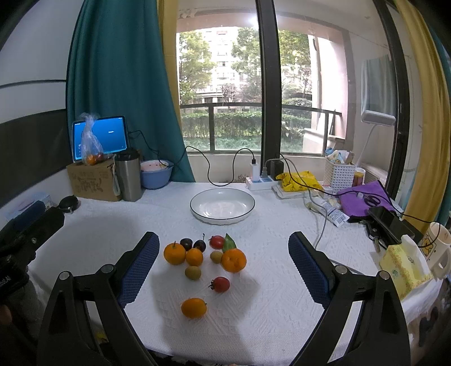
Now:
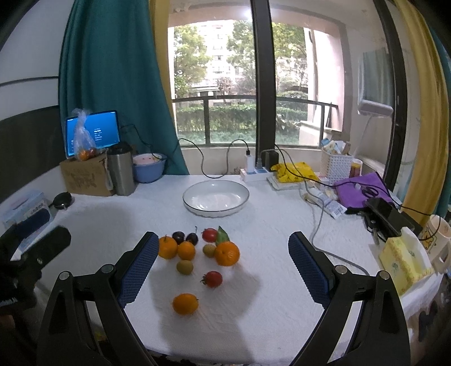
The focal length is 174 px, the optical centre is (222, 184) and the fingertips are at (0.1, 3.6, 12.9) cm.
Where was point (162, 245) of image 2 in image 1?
[170, 251]
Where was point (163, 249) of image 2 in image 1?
[171, 254]
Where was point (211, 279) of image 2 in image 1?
[219, 285]
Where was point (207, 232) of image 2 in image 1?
[214, 239]
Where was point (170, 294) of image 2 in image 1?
[177, 298]
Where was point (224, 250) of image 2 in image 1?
[231, 257]
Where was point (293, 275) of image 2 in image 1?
[293, 278]
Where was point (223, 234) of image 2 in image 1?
[229, 241]
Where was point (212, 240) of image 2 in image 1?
[219, 247]
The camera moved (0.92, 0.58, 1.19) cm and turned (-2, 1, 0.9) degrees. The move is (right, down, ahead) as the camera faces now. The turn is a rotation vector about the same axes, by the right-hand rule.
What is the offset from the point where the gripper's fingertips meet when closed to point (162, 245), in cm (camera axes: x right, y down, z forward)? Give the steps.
Same point in image 1: (170, 251)
Lens distortion: small
Without the rotation = (170, 251) rotated by (2, -1, -0.9) degrees = (168, 245)
Parallax in x = 168 - 162 = 6 px, too small to triangulate
Depth: about 28.8 cm
Right of the camera: about -11.0 cm
Down from the camera: about 11.1 cm
Offset = (right, down, depth) - fingertips = (-11.0, 11.1, 28.8) - (0.1, 3.6, 12.9) = (-11.1, 7.5, 15.9) cm
Between the fingers? no
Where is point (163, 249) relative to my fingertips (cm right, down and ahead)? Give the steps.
Same point in image 1: (171, 254)
Lens distortion: small
Without the rotation = (171, 254) rotated by (2, -1, -0.9) degrees = (169, 248)
Parallax in x = 169 - 163 = 6 px, too small to triangulate
Depth: about 28.6 cm
Right of the camera: about -10.8 cm
Down from the camera: about 11.8 cm
Offset = (right, down, depth) - fingertips = (-10.8, 11.8, 28.6) - (0.1, 3.6, 12.9) = (-10.9, 8.2, 15.7) cm
Between the fingers? no
